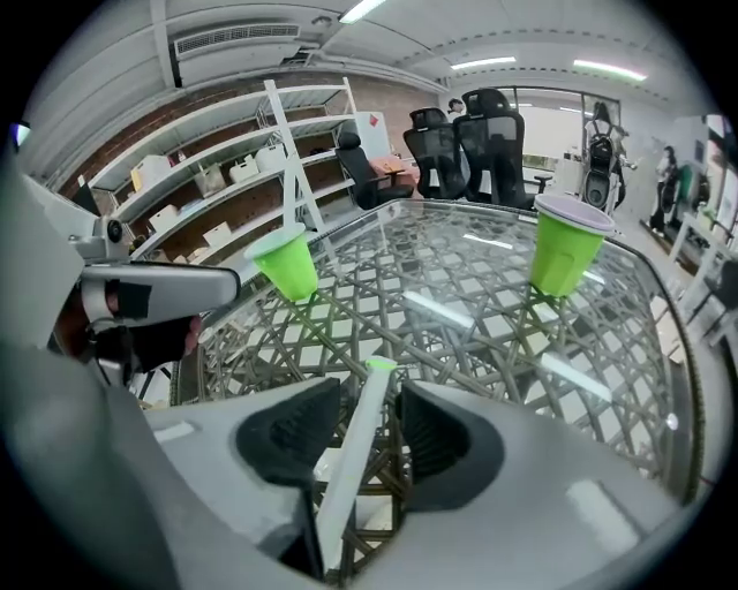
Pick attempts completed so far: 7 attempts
1. Determine the distance from the point at (x=374, y=262) to the dark lattice-topped table at (x=484, y=334). Use metres. No need to be exact. Number only.
0.18
2. I need to know which is nearer the camera, the dark lattice-topped table at (x=484, y=334) or the point at (x=475, y=164).
dark lattice-topped table at (x=484, y=334)
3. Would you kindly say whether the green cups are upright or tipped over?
Both upright
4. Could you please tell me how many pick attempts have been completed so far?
So far, 7 attempts have been completed.
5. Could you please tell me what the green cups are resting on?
The green cups are on the glass-topped table with a woven lattice pattern.
6. Estimate the camera's range to the point at (x=316, y=289). Use metres. No need to be exact. Number only.
0.23
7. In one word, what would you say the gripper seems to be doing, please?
Grasping
8. what depth is the point at (x=456, y=286) at
Use metres. No need to be exact. Number only.
0.18
